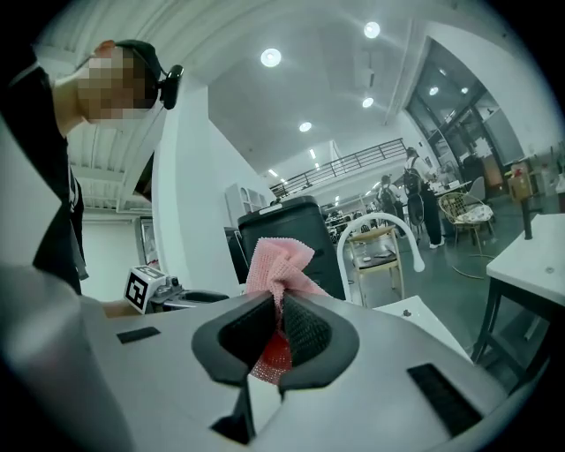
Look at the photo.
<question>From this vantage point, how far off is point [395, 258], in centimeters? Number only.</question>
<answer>89.5</answer>
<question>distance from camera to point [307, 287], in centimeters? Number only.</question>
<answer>10.8</answer>
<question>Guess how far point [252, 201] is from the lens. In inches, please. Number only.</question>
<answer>99.4</answer>
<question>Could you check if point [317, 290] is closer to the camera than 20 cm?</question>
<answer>yes</answer>
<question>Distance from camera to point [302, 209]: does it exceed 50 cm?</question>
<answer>yes</answer>
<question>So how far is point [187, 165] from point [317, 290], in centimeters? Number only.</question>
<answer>75.1</answer>
